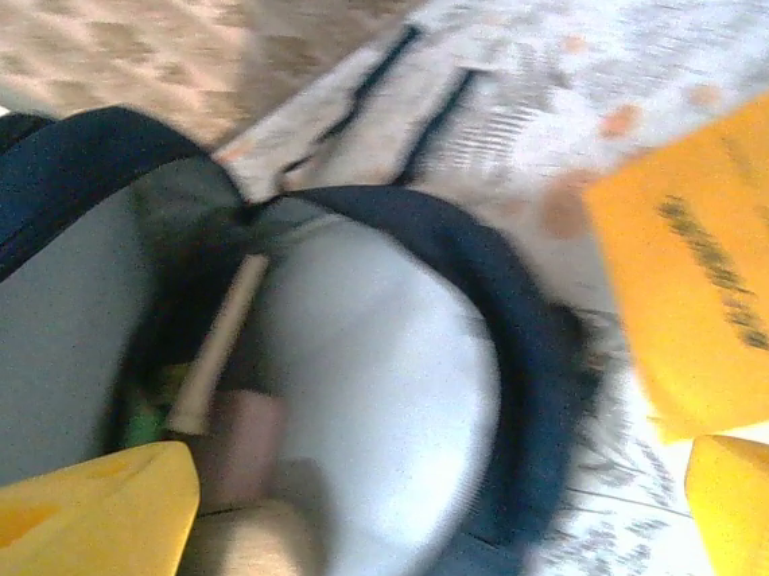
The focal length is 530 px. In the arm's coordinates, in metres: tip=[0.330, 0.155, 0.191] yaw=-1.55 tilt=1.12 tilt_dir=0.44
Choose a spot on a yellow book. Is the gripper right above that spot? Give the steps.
Yellow book: at (741, 265)
Going straight down, the gripper lands at: (726, 514)
Gap right in the picture ≈ 0.038 m
Gap up in the picture ≈ 0.091 m
Picture right, in the arm's axes = (cos(yaw), sin(yaw)) = (cos(-1.55), sin(-1.55)) = (0.021, -1.000)
Picture up, in the arm's axes = (-sin(yaw), cos(yaw)) = (1.000, 0.021)
Move = gap right * picture right + gap up * picture up = 0.038 * (0.021, -1.000) + 0.091 * (1.000, 0.021) = (0.092, -0.036) m
New position = tip + move = (0.330, 0.155) + (0.092, -0.036) = (0.422, 0.119) m
Length of the move = sqrt(0.092^2 + (-0.036)^2) = 0.099 m
Lined up (within 0.02 m)? 0.099 >= 0.02, so no
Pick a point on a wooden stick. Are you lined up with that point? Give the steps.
Wooden stick: at (217, 346)
Going straight down, the gripper lands at: (726, 514)
Gap right in the picture ≈ -0.183 m
Gap up in the picture ≈ 0.084 m
Picture right, in the arm's axes = (cos(yaw), sin(yaw)) = (cos(-1.55), sin(-1.55)) = (0.021, -1.000)
Picture up, in the arm's axes = (-sin(yaw), cos(yaw)) = (1.000, 0.021)
Move = gap right * picture right + gap up * picture up = -0.183 * (0.021, -1.000) + 0.084 * (1.000, 0.021) = (0.080, 0.185) m
New position = tip + move = (0.330, 0.155) + (0.080, 0.185) = (0.410, 0.340) m
Length of the move = sqrt(0.080^2 + 0.185^2) = 0.202 m
Lined up (within 0.02 m)? 0.202 >= 0.02, so no
